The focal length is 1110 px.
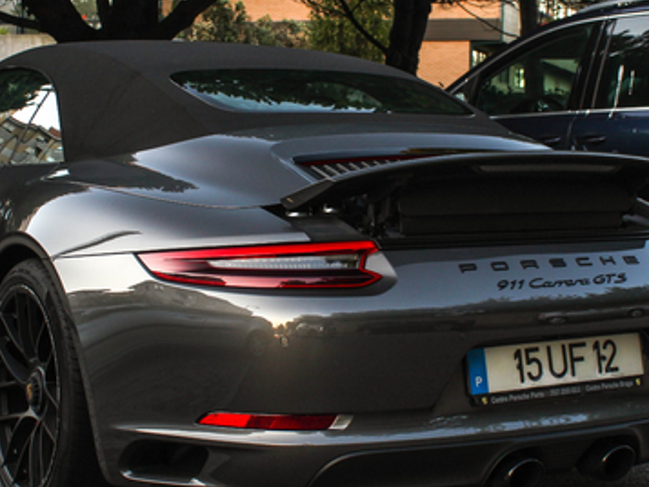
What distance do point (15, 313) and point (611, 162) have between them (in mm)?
1749

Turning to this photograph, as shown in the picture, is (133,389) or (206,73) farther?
(206,73)

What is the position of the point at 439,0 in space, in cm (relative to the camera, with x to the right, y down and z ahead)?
(152, -323, 1478)

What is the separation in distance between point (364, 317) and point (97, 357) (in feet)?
2.40

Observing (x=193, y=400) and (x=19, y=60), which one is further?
(x=19, y=60)

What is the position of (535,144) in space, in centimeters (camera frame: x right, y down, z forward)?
(69, -32, 364)

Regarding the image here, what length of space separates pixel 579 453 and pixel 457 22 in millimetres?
33479

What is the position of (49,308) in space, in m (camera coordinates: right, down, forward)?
(-0.75, 0.18, 3.01)

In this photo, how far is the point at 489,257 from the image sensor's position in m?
2.79

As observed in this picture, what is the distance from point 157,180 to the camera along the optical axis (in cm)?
303

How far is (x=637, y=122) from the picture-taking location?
6358 mm

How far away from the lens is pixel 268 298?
8.51ft

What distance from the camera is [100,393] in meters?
2.82

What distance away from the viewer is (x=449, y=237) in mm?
2794

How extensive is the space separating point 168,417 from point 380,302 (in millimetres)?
600

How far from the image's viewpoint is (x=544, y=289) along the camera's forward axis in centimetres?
279

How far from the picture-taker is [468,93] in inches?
280

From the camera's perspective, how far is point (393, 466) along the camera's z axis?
263 centimetres

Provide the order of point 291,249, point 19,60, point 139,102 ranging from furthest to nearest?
point 19,60 → point 139,102 → point 291,249

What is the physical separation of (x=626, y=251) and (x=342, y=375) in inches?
36.8

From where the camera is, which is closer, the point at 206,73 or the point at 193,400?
the point at 193,400

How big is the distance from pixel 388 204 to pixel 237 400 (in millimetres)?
609

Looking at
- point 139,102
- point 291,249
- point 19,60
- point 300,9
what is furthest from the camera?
point 300,9
